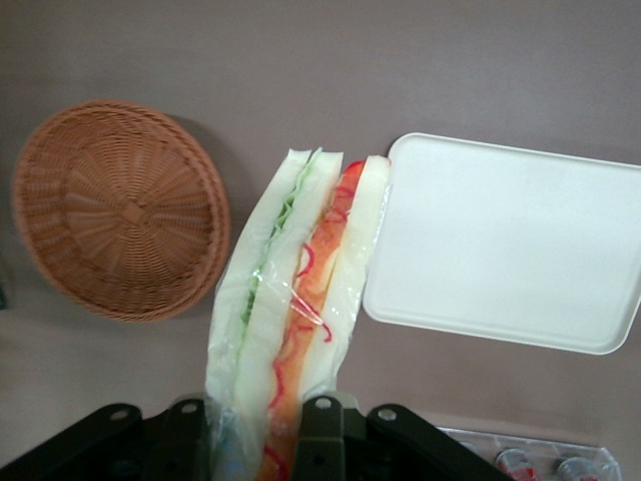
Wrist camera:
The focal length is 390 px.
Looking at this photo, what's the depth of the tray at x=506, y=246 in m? 0.536 m
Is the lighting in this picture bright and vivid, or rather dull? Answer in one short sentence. The lighting is rather dull, with muted colours.
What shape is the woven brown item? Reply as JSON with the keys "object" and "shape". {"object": "woven brown basket", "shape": "round"}
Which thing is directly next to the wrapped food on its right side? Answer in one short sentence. A white tray is next to the wrapped food on its right.
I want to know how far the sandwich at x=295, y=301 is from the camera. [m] 0.123 m
